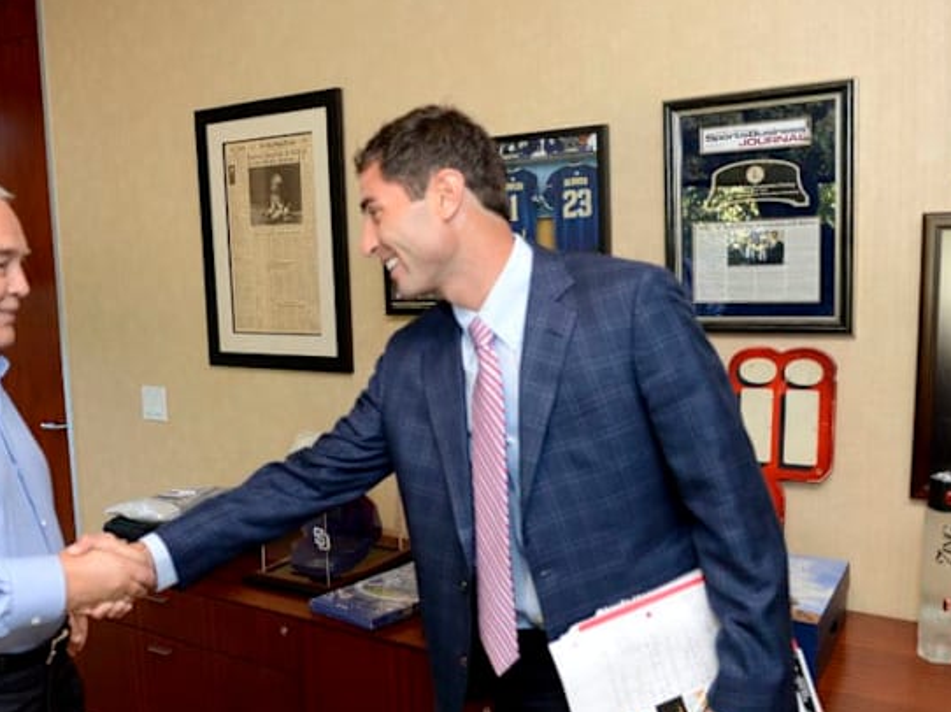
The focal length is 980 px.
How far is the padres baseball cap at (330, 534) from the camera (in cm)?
257.2
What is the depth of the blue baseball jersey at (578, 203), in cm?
232.0
